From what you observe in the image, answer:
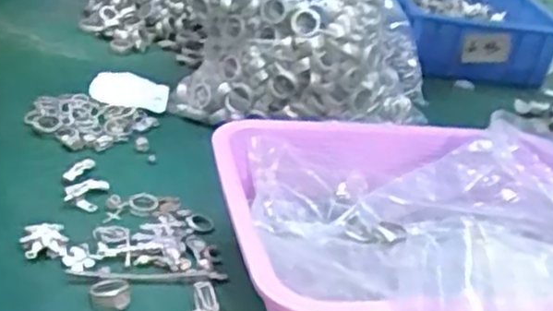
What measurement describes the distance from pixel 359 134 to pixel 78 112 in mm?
274

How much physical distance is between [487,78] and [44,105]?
1.856ft

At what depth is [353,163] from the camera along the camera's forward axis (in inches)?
22.50

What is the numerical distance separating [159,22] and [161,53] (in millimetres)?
54

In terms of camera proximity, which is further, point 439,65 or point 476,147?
point 439,65

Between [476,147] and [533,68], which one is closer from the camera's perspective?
[476,147]

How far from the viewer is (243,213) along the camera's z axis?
443 mm

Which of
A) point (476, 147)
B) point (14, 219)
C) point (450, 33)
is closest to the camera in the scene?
point (14, 219)

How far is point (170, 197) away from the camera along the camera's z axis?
22.84 inches

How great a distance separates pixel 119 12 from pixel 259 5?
298mm

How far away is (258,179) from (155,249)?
0.094m

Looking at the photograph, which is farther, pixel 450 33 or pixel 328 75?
pixel 450 33

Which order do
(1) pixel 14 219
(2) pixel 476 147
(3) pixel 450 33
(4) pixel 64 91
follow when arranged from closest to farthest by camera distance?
(1) pixel 14 219 < (2) pixel 476 147 < (4) pixel 64 91 < (3) pixel 450 33

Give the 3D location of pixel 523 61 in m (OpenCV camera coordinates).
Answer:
(0.321, -0.122, 0.941)

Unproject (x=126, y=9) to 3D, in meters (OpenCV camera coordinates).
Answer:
(-0.192, -0.186, 0.900)

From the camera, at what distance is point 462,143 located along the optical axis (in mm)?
593

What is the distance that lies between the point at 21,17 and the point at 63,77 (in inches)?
7.11

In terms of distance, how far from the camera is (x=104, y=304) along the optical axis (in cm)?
46.1

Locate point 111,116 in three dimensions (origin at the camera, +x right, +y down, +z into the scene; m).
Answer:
(-0.159, -0.037, 0.681)

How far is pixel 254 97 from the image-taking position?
68.7 centimetres

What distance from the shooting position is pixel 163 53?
862 mm

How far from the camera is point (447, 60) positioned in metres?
0.913

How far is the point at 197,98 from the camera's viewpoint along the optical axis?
720 millimetres
